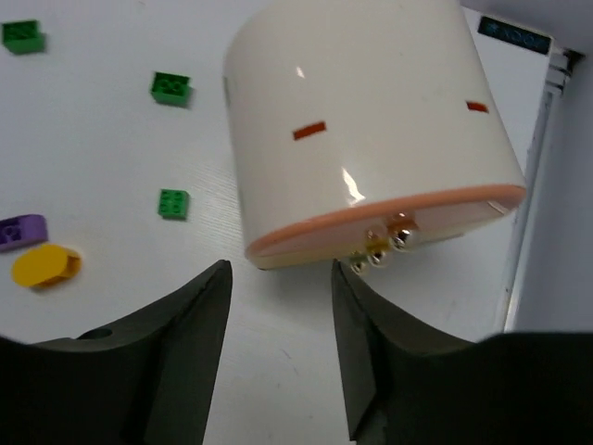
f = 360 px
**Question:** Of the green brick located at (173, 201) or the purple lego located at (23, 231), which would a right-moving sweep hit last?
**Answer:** the green brick

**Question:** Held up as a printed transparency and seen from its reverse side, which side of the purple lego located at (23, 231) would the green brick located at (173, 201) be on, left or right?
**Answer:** left

